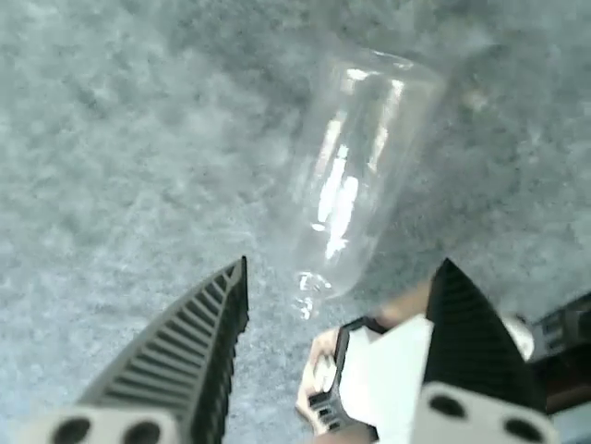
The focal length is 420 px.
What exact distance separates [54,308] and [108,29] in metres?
0.131

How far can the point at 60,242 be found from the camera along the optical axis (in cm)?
18.2

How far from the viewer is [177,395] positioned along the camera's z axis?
8.2cm

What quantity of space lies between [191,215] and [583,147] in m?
0.173

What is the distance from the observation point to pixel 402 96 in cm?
16.3

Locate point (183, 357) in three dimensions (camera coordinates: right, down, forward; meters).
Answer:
(-0.025, 0.029, 0.092)

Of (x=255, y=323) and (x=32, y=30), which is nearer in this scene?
(x=32, y=30)

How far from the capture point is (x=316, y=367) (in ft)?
0.707

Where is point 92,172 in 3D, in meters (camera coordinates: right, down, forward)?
(-0.081, -0.022, 0.167)

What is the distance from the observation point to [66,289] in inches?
7.68

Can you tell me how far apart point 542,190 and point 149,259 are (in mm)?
183

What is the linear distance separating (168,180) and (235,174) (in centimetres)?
2.8

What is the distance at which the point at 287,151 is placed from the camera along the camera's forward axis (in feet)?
0.559

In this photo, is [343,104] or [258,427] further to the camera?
[258,427]

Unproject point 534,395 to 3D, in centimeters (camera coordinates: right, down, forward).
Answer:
(4.5, 3.2, 7.9)

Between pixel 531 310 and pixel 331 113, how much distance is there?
16.3 centimetres

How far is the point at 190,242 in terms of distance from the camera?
18.8cm

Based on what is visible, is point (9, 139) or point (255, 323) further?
point (255, 323)

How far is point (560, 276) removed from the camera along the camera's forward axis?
0.221 meters

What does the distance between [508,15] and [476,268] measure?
0.116 m

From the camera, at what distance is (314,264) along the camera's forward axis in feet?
0.659
